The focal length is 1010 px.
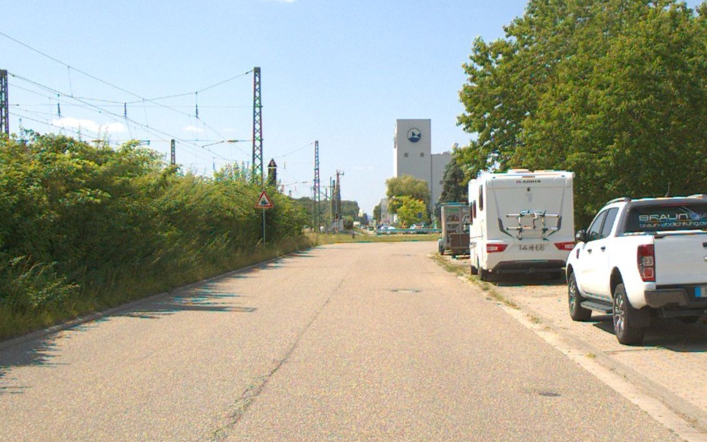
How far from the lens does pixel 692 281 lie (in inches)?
468

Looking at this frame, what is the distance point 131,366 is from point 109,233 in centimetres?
905

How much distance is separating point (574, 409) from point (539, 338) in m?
5.36

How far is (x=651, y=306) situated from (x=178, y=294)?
11.8 metres

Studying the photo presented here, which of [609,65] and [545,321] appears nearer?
[545,321]

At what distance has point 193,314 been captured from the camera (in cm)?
1711

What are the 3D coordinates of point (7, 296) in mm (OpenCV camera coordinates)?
(-4665, 965, 13854)

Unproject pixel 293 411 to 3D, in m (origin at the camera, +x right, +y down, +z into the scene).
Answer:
(-0.50, 1.51, 8.43)

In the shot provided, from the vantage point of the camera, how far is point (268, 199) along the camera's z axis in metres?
45.5

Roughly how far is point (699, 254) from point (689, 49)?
21.6 meters

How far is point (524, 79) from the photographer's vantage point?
35.3 meters

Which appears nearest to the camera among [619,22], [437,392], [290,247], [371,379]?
[437,392]

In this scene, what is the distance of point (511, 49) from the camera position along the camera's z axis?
3648cm

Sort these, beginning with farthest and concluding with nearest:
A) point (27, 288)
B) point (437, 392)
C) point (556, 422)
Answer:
point (27, 288)
point (437, 392)
point (556, 422)

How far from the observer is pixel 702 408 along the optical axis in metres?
8.28

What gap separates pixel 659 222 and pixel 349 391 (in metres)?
6.14

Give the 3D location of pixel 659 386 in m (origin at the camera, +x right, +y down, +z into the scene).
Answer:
(2.90, 1.50, 9.45)

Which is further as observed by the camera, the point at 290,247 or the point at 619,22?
the point at 290,247

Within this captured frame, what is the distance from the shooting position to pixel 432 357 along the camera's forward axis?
11.7 metres

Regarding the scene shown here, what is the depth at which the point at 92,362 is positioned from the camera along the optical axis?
36.7 feet

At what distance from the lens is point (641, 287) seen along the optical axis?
12.1 m

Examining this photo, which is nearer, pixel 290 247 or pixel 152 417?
pixel 152 417

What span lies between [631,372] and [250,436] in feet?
15.5
